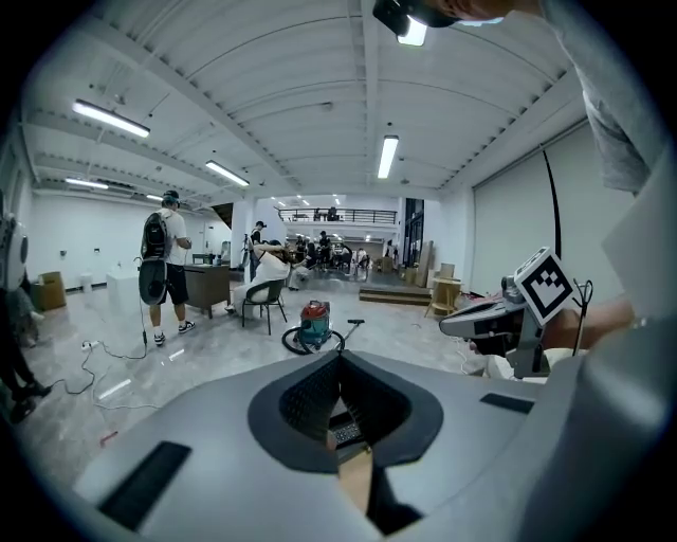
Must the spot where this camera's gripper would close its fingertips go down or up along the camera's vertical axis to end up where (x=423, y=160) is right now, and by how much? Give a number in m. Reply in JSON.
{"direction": "up", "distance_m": 2.180}

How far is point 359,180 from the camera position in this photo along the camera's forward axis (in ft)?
11.890

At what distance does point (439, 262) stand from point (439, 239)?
0.582 metres

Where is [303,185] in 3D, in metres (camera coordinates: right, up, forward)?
(-0.914, 2.365, 3.959)

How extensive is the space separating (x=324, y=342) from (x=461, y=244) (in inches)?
123.86

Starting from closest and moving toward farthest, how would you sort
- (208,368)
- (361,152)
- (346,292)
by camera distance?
(208,368), (361,152), (346,292)

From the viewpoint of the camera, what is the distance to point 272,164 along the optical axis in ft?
8.834

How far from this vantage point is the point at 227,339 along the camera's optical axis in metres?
1.539

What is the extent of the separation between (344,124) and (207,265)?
2909 mm

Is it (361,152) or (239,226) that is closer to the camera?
(361,152)

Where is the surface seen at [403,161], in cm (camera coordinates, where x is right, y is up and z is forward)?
(127.5, 214.4, 257.0)

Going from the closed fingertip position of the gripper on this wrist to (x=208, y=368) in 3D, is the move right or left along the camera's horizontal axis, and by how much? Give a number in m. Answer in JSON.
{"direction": "left", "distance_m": 1.104}

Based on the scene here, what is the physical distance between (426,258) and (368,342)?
3.158m

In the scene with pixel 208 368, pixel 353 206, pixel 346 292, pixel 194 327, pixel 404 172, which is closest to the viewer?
pixel 208 368

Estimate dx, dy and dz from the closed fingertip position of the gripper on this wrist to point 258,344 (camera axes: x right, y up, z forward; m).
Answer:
(-0.855, -0.720, 1.440)

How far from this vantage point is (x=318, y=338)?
5.414 feet

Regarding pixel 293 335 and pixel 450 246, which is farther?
pixel 450 246

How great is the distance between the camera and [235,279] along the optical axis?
465.3cm

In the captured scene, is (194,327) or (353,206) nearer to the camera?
(194,327)

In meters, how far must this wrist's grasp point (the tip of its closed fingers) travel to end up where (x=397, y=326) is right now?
2.459

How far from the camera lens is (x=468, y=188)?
96.30 inches

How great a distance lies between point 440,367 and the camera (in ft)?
4.203

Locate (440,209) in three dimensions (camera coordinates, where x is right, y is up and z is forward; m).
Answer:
(2.715, 1.685, 3.604)

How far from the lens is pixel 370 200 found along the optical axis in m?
5.177

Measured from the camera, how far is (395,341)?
1.835m

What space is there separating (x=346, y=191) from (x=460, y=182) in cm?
262.8

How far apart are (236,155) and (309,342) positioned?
11.704 feet
